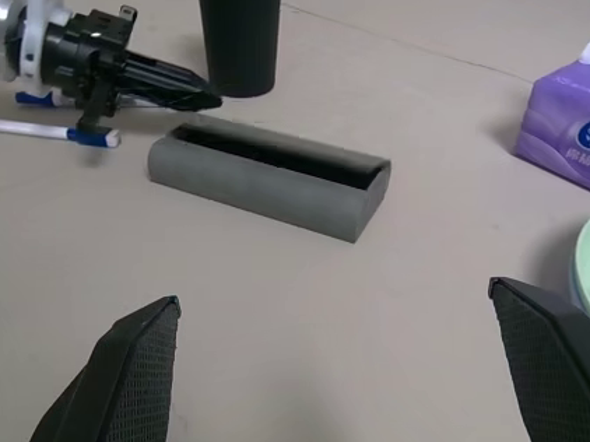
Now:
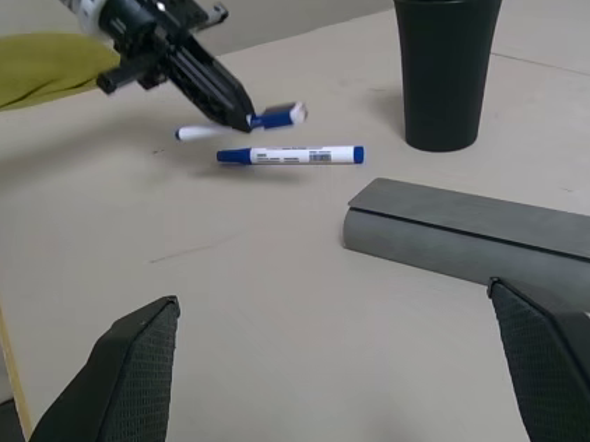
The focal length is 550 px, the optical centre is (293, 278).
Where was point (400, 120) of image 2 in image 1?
[203, 67]
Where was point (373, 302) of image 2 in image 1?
[173, 229]
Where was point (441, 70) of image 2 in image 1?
[237, 19]
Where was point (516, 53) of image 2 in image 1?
[316, 11]
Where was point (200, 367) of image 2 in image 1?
[2, 293]
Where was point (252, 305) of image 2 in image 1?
[55, 236]
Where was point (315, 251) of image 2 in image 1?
[119, 185]
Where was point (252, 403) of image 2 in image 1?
[55, 320]
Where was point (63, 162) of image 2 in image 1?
out of view
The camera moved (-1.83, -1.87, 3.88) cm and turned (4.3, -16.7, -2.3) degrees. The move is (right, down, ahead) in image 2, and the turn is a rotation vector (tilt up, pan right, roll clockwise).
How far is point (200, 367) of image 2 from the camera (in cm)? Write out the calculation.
In image 1: (2, 293)
Lens distortion: small
Without the rotation = (2, 293) rotated by (-4.3, 16.7, 2.3) degrees = (182, 324)
Parallax in y = 324 - 367 = -43 px
Pixels from centre = 324 - 278 = 46 px
Depth = (focal length * move down - pixels from centre * move ahead) / parallax = (550 * (-1.87) - 46 * 3.88) / (-43) = (-1028.5 - 178.48) / (-43) = -1206.98 / (-43) = 28.1 cm
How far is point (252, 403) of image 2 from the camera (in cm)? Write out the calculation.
In image 1: (55, 320)
Lens distortion: small
Without the rotation = (55, 320) rotated by (-4.3, 16.7, 2.3) degrees = (225, 351)
Parallax in y = 351 - 403 = -52 px
Pixels from centre = 351 - 278 = 73 px
Depth = (focal length * move down - pixels from centre * move ahead) / parallax = (550 * (-1.87) - 73 * 3.88) / (-52) = (-1028.5 - 283.24) / (-52) = -1311.74 / (-52) = 25.2 cm
